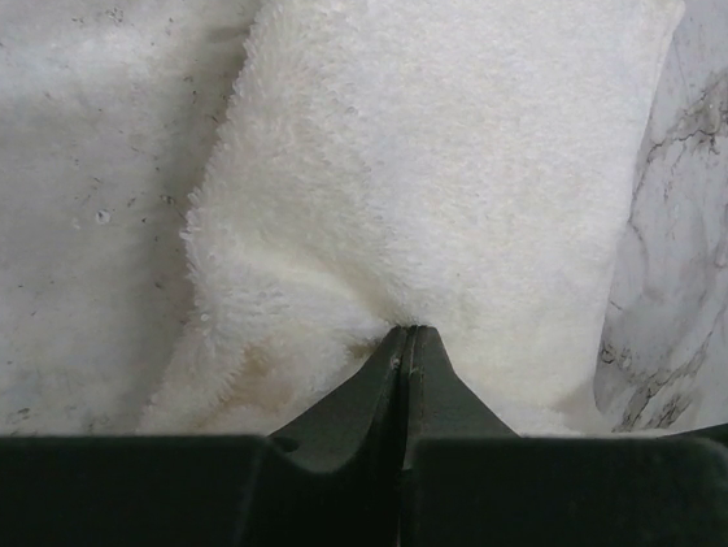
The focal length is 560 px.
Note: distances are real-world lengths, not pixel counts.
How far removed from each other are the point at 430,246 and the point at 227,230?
0.05 m

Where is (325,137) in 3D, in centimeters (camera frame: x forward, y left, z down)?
(12.0, 0.8, -2.9)

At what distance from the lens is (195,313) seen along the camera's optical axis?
0.12 meters

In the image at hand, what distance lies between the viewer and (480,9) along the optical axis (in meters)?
0.14

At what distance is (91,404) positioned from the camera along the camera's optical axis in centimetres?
11.5

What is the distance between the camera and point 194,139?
0.12 m

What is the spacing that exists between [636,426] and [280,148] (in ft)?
0.72

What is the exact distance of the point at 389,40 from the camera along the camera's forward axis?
0.420ft

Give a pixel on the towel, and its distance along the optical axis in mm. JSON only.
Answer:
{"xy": [450, 144], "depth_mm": 143}

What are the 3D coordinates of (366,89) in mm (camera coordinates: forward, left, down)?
(125, -1, -41)

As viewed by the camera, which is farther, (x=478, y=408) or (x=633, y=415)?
(x=633, y=415)

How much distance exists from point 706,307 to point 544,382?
171 mm

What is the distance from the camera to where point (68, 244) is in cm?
11.0

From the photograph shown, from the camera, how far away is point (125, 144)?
4.47 inches

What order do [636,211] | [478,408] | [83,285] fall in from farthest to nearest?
1. [636,211]
2. [83,285]
3. [478,408]

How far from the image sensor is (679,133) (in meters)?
0.25

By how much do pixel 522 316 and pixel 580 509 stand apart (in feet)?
0.46

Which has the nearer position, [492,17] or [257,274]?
[257,274]
